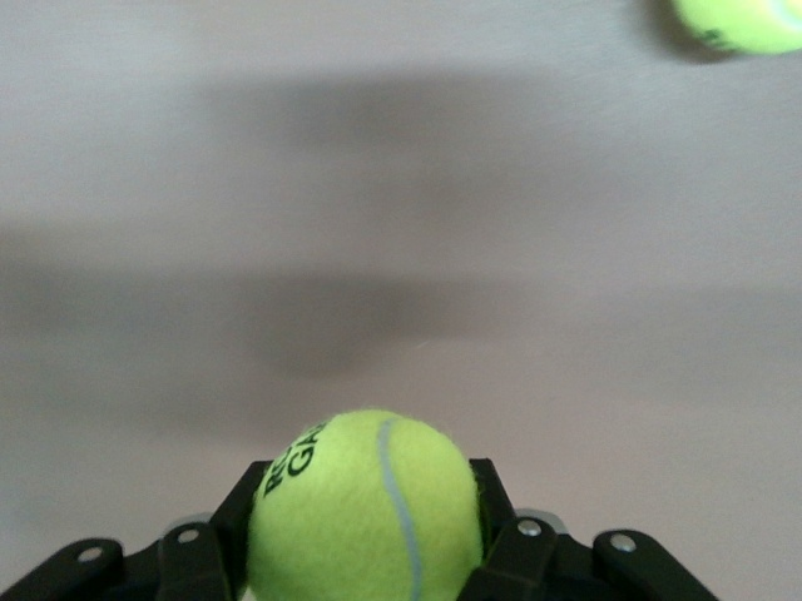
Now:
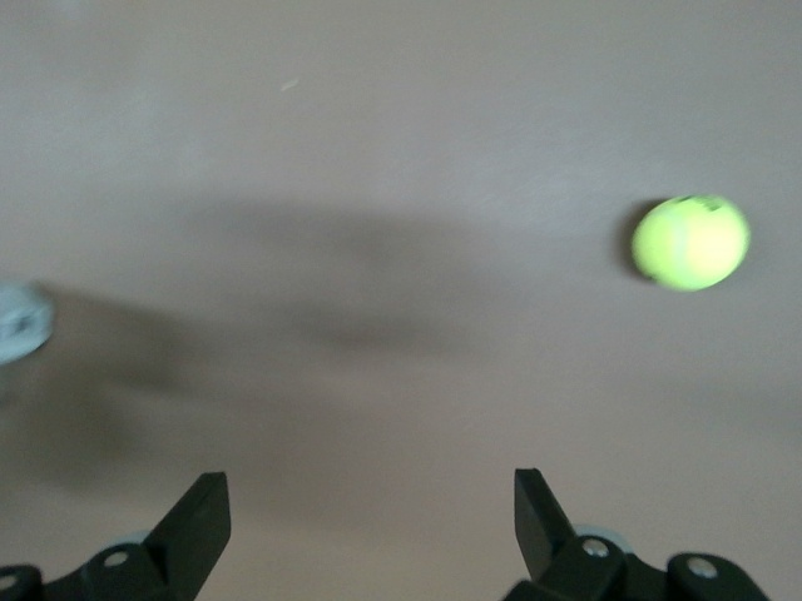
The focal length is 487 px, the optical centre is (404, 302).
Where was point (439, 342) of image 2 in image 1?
[353, 223]
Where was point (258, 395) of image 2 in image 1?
[138, 329]
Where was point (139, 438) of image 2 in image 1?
[28, 396]
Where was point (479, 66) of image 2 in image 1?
out of view
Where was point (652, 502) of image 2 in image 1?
[710, 425]
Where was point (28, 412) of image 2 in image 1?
out of view
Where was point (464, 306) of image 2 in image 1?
[379, 158]
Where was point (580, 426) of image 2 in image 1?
[591, 326]
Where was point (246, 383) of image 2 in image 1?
[118, 316]
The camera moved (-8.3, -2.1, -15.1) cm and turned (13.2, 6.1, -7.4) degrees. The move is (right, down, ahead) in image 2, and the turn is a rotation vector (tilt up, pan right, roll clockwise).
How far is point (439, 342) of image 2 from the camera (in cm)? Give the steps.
Same point in image 1: (353, 223)
Lens distortion: small
Corrected for the turn = (353, 223) rotated by (-13.2, -6.1, 7.4) degrees = (304, 326)
Disparity in x = 304 − 439 = -135 px
Pixels from centre = 304 − 404 = -100 px
Depth = (focal length × move right − pixels from centre × move ahead) ÷ disparity = (487 × (-8.3) − (-100) × (-15.1)) ÷ (-135) = (-4042.1 − 1510) ÷ (-135) = -5552.1 ÷ (-135) = 41.1 cm
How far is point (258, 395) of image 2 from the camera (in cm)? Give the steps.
Same point in image 1: (138, 329)
Lens distortion: small
Corrected for the turn = (138, 329) rotated by (-13.2, -6.1, 7.4) degrees = (47, 408)
Disparity in x = 47 − 258 = -211 px
Pixels from centre = 47 − 404 = -357 px
Depth = (focal length × move right − pixels from centre × move ahead) ÷ disparity = (487 × (-8.3) − (-357) × (-15.1)) ÷ (-211) = (-4042.1 − 5390.7) ÷ (-211) = -9432.8 ÷ (-211) = 44.7 cm
